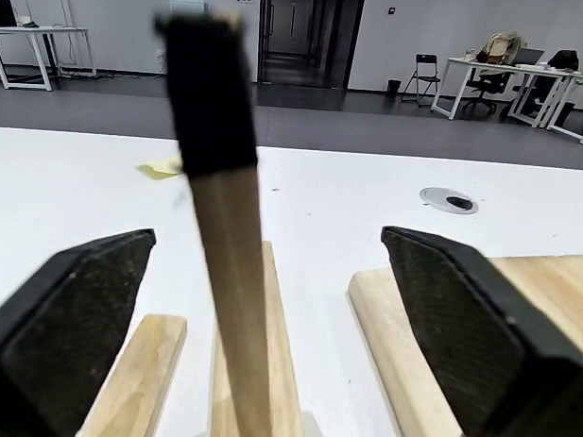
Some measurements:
Tell me the distance from the viewpoint to point x=490, y=179. Answer in cm. Leave out the unit.
39.5
Tell me the distance from the viewpoint to point x=111, y=288. Answer in cm. Leave out the unit.
7.2
Tell me the distance from the viewpoint to point x=472, y=304. Answer in cm. Leave out the unit.
5.7
Tell me the distance from the viewpoint to point x=409, y=181. Answer in cm. Leave out the unit.
36.8
Tell me the distance from the viewpoint to point x=499, y=168. Answer in cm. Leave out the unit.
43.8
